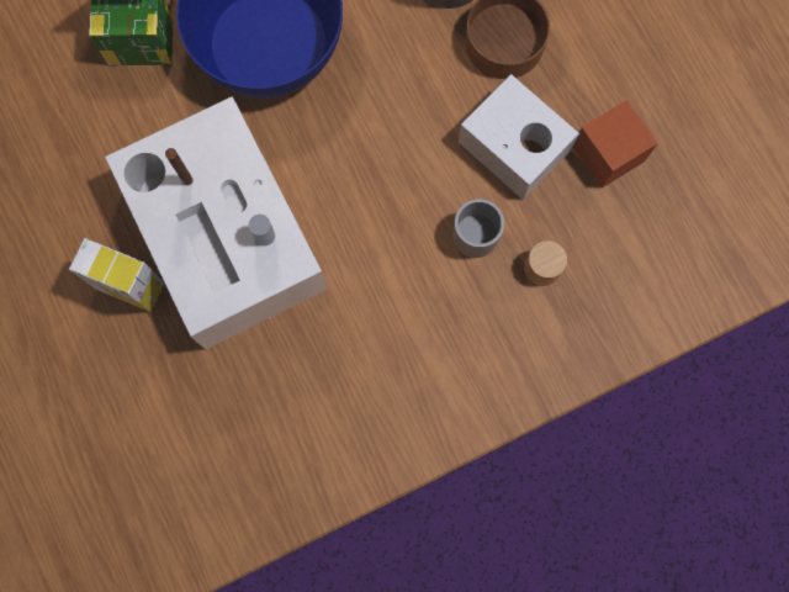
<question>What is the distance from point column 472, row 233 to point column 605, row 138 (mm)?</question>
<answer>138 millimeters</answer>
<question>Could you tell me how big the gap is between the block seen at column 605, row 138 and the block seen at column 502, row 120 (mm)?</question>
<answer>3 millimeters</answer>
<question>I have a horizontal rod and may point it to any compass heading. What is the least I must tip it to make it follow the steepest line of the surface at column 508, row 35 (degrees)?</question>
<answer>0 deg</answer>
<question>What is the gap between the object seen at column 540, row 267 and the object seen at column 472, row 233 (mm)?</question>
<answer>28 millimeters</answer>
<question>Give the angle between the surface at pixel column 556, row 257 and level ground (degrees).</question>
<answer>0 deg</answer>
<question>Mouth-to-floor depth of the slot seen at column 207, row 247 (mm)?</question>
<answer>20 millimeters</answer>
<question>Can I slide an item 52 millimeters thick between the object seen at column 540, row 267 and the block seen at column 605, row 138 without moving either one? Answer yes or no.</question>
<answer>yes</answer>
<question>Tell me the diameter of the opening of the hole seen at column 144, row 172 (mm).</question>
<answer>34 millimeters</answer>
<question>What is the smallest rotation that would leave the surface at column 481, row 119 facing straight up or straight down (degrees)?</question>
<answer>0 deg</answer>
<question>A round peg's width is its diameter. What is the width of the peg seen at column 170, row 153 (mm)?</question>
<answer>9 millimeters</answer>
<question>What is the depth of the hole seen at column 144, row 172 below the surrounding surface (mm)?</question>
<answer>55 millimeters</answer>
